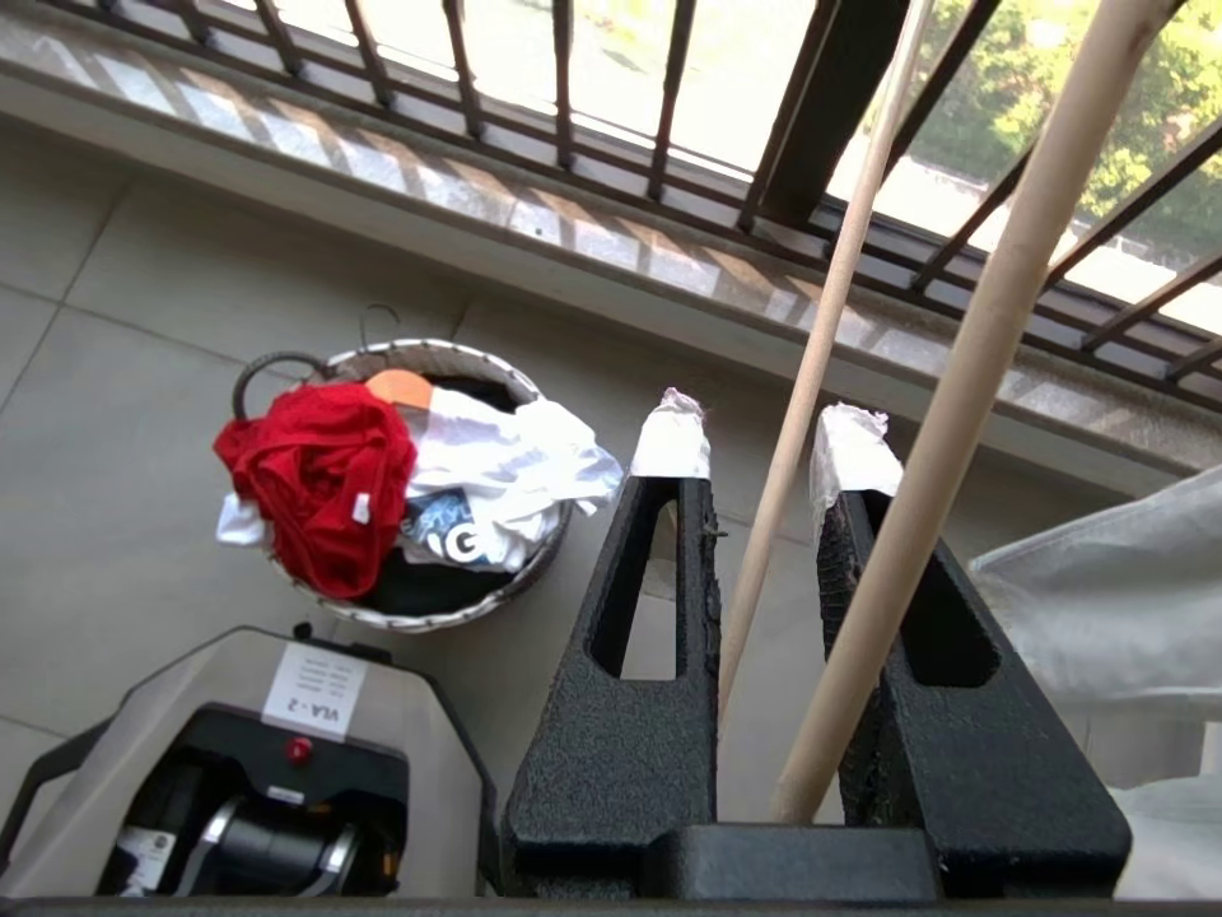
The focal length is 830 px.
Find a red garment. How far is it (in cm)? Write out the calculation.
Position in the image: (317, 483)
Edge pixels: (283, 392), (382, 563)
Apparent size = √((382 − 283)² + (563 − 392)²) = 198 px
Real size ≈ 21.8 cm
Distance from the camera = focal length × real size / apparent size = 830 × 21.8 / 198 = 91.4 cm
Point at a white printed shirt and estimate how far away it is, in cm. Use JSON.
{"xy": [498, 471], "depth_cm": 97.5}
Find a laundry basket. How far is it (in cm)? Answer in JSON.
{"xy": [433, 614], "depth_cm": 97.1}
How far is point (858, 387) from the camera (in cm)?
123.3
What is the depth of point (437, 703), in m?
1.010
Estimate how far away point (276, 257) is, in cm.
135.3
